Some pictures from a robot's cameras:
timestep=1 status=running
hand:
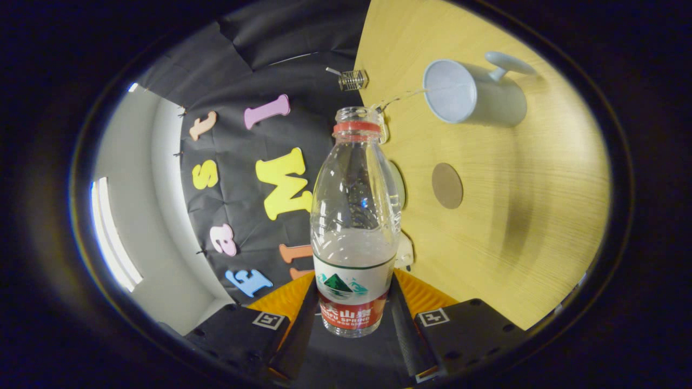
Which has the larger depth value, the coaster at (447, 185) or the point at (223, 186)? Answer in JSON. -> {"answer": "point at (223, 186)"}
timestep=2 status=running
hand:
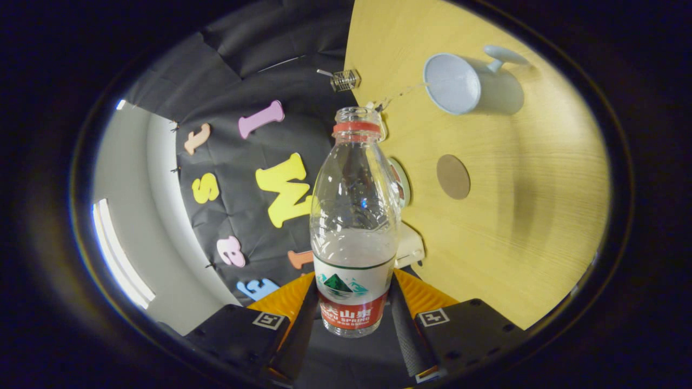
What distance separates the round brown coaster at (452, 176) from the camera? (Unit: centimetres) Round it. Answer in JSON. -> {"answer_cm": 33}
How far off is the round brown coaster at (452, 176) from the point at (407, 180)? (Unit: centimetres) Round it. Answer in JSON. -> {"answer_cm": 23}
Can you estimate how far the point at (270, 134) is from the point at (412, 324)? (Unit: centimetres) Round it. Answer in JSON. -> {"answer_cm": 100}
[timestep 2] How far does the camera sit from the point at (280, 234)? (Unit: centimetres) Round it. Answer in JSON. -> {"answer_cm": 89}
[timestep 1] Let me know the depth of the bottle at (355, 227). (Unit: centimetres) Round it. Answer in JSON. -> {"answer_cm": 10}
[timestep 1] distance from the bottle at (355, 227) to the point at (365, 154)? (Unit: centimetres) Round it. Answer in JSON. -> {"answer_cm": 5}
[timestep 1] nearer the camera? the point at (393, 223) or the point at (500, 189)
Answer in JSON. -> {"answer": "point at (393, 223)"}
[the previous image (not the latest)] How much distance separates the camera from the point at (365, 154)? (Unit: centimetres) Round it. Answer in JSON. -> {"answer_cm": 10}
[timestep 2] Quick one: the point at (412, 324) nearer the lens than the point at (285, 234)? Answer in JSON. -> {"answer": true}
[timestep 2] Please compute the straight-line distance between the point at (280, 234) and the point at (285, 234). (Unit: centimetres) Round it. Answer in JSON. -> {"answer_cm": 3}
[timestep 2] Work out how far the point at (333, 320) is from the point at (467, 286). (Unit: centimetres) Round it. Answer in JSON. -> {"answer_cm": 45}
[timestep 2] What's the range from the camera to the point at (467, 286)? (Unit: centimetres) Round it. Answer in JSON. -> {"answer_cm": 35}
